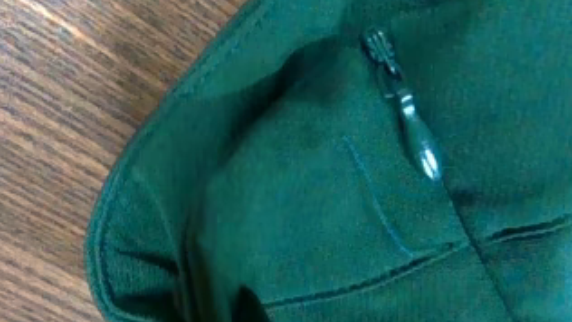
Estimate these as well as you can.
> Find the distance between point (333,161) and the camera.
A) 9.4 cm
B) 19.8 cm
A
> Quick one: point (381,297) nearer the lens than point (105,17)?
A) Yes
B) No
B
> Based on this photo, what's the distance between point (381,297) and point (565,319)?
A) 7.3 cm
B) 3.6 cm
C) 1.7 cm
D) 15.0 cm
B
